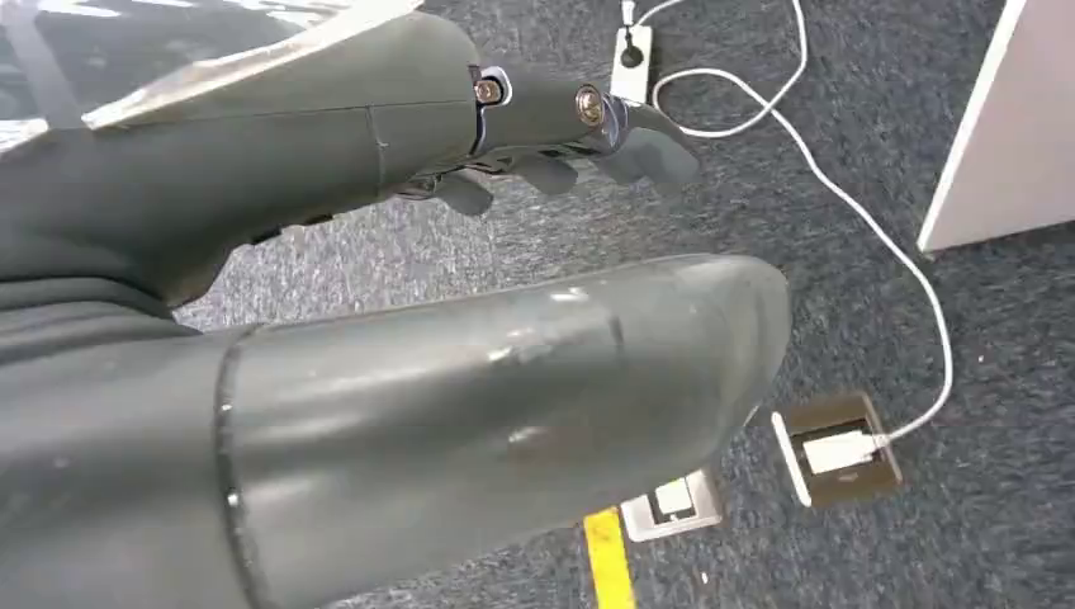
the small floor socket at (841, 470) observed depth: 0.655 meters
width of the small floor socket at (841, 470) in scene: 0.107 meters
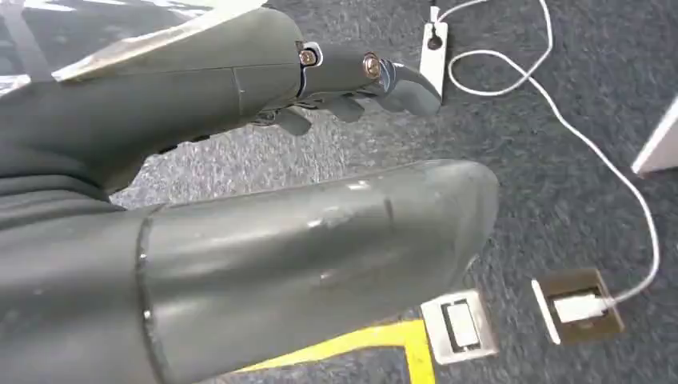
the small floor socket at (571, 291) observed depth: 0.632 meters
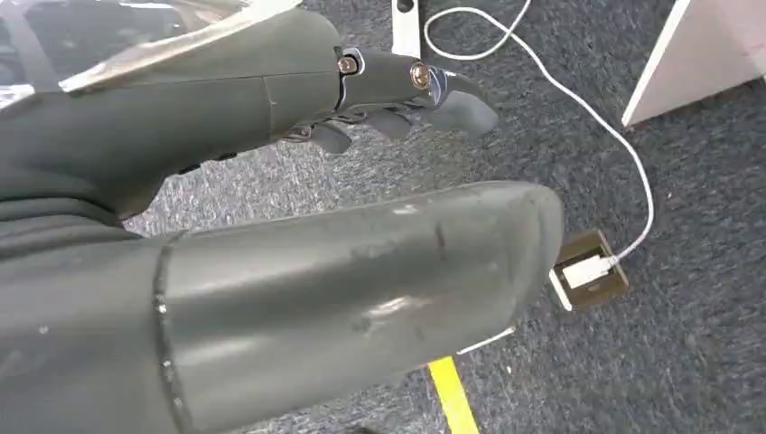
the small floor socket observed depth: 0.691 meters
